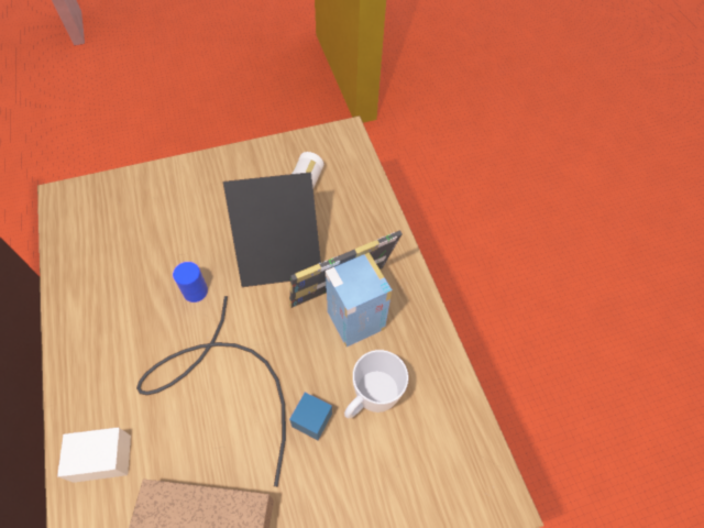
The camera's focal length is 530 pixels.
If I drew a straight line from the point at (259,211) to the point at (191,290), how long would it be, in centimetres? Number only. 17
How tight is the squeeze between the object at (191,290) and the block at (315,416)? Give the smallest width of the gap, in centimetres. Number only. 25
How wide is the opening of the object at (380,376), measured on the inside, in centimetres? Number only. 8
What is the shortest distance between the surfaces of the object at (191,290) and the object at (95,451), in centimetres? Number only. 22
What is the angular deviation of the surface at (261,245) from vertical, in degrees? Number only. 35
